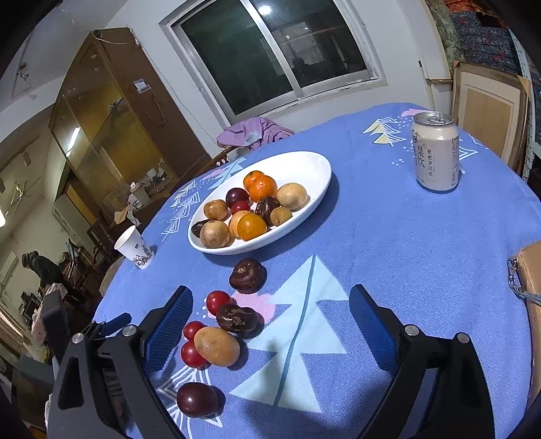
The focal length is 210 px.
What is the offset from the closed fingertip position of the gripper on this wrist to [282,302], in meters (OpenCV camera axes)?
(0.010, 0.037, 0.074)

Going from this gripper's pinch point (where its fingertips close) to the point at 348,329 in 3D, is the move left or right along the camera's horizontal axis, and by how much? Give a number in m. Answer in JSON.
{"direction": "right", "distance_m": 0.063}

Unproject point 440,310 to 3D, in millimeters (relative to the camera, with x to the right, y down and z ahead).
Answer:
(137, 65, 118)

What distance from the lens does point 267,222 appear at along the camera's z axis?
28.0 cm

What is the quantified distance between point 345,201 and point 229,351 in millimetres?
230

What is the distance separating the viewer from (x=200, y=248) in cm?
27.4

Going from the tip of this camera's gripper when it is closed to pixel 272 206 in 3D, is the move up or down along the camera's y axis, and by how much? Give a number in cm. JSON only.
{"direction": "up", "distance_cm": 6.9}

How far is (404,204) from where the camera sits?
21.6cm

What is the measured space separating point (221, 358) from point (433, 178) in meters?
0.297

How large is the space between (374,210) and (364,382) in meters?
0.192

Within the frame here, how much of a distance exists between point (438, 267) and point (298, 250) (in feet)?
0.521

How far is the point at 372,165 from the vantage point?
299mm

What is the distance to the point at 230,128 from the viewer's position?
112.3 cm

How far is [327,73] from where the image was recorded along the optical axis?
1060mm

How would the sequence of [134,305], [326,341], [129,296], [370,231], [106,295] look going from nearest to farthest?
[326,341] < [370,231] < [134,305] < [129,296] < [106,295]

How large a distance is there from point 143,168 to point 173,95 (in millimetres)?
588

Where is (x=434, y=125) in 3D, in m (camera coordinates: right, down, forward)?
(0.177, -0.115, 0.153)

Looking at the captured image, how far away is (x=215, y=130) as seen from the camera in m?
1.374

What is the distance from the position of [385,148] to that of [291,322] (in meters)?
0.331

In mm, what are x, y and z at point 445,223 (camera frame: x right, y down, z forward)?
(189, -8, 168)

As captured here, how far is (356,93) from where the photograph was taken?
3.321 ft

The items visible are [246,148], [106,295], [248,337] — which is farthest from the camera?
[246,148]

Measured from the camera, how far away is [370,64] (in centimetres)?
90.6

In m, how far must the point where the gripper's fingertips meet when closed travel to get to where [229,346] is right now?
0.082

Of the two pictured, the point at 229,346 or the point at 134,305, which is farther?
the point at 134,305

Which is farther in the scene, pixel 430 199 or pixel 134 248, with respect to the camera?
pixel 134 248
